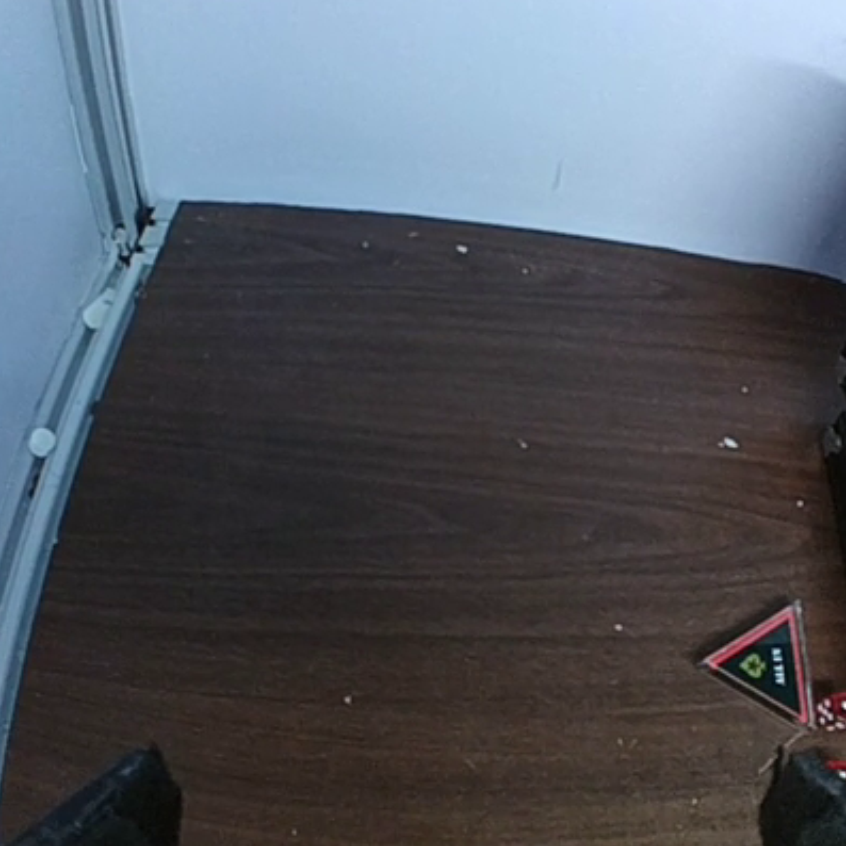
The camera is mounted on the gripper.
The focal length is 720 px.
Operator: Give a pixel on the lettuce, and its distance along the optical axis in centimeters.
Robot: not in frame
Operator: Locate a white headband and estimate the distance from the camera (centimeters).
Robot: not in frame
